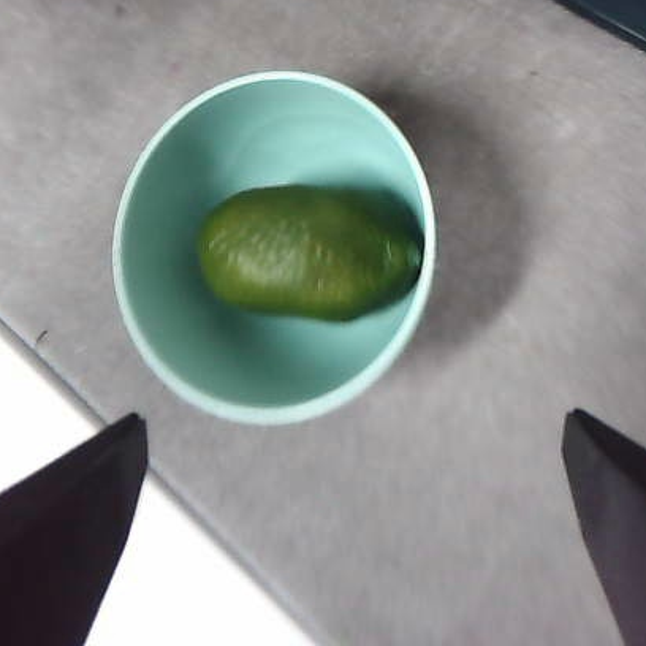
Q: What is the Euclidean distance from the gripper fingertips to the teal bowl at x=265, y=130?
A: 17.5 cm.
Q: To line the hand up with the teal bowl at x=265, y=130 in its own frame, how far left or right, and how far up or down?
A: Left: 3.4 cm, then up: 2.1 cm.
